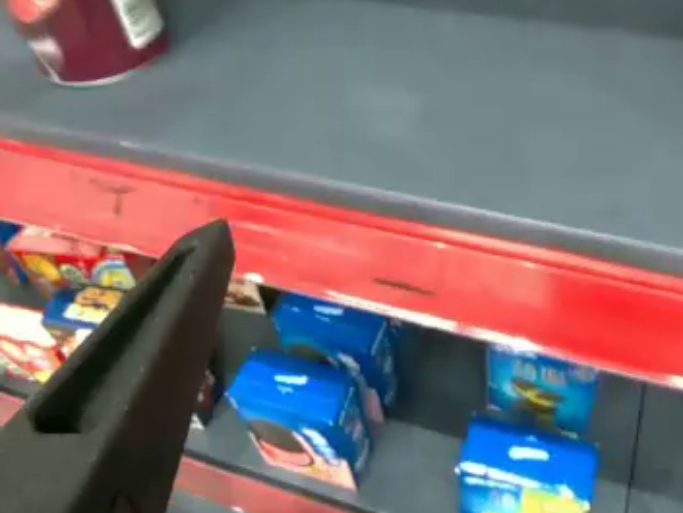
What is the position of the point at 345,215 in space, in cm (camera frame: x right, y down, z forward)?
(0.2, -1.6, 24.9)

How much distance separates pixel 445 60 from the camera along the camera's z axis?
0.290 meters

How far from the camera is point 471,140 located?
9.88 inches

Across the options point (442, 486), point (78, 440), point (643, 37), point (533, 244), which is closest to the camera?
point (78, 440)

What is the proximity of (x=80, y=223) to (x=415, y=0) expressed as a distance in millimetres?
199

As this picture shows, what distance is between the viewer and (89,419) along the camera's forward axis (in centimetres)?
8.5

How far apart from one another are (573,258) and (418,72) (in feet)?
0.401

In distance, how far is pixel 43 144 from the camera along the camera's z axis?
311 mm

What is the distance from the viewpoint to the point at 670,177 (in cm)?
21.6

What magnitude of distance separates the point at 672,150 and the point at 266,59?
193 millimetres

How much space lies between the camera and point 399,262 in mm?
245

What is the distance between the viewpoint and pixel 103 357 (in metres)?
0.092

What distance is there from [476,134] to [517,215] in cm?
4.9

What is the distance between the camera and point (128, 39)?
318 mm

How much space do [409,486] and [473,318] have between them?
1.068 ft

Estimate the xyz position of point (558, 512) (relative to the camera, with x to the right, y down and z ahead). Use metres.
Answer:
(0.148, 0.176, 0.415)

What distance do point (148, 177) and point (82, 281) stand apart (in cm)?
41.6

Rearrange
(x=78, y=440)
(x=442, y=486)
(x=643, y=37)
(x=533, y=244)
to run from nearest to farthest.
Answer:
1. (x=78, y=440)
2. (x=533, y=244)
3. (x=643, y=37)
4. (x=442, y=486)

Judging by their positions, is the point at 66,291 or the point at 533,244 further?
the point at 66,291

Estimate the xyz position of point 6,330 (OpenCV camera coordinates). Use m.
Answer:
(-0.306, 0.069, 0.636)

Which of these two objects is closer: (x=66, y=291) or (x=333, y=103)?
(x=333, y=103)

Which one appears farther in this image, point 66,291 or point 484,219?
point 66,291

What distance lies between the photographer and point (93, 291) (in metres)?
0.623
